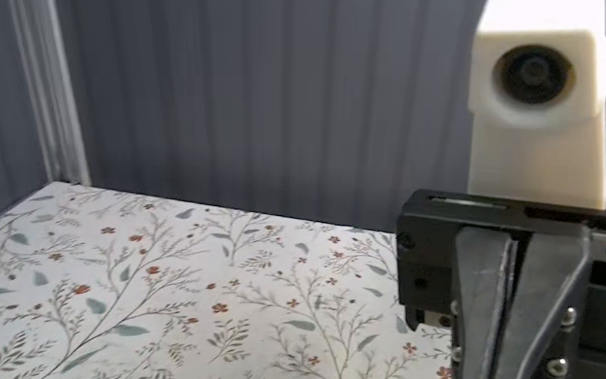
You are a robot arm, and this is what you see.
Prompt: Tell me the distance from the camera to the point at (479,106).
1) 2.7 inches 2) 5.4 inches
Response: 2)

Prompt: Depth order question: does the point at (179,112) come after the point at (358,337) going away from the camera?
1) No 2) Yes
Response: 2)

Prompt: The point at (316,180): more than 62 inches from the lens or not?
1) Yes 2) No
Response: 2)

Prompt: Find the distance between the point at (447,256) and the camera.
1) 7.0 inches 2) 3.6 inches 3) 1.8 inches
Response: 1)

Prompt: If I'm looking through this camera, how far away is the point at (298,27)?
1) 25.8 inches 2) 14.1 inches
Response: 1)

